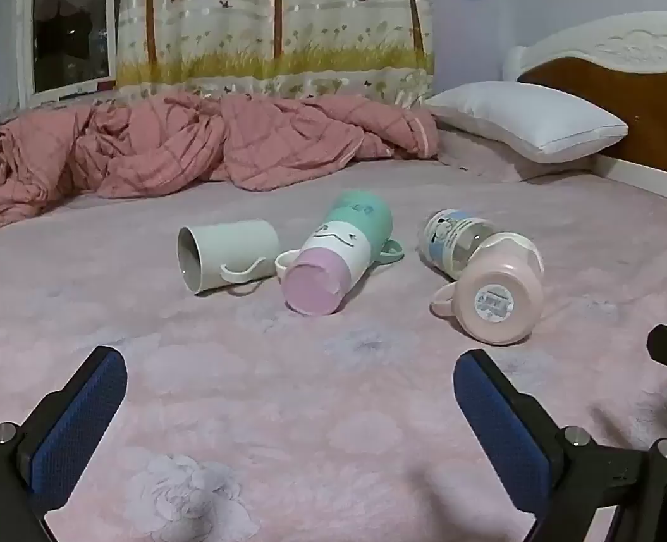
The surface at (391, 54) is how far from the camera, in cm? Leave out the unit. 125.9
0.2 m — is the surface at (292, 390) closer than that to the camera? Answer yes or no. No.
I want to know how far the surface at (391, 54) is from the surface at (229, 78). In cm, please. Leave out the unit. 60.4
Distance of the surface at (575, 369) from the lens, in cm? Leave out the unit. 27.0
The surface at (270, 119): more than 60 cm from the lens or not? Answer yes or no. Yes.
